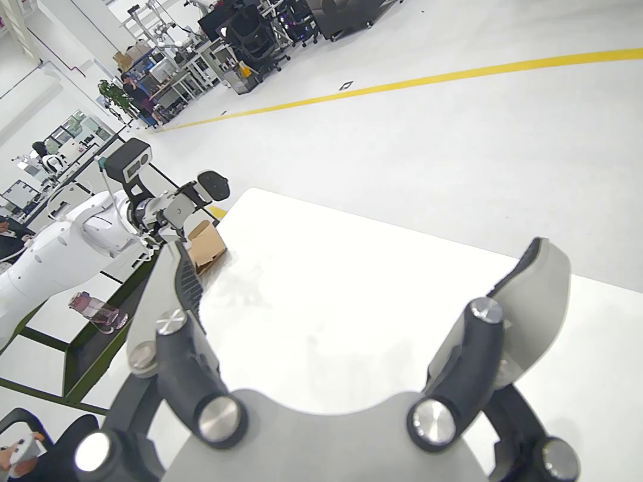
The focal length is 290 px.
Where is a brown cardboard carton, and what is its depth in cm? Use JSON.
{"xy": [208, 246], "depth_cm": 65.8}
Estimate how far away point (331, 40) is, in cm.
358.5
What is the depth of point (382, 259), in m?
0.451
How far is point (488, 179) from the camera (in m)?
1.200
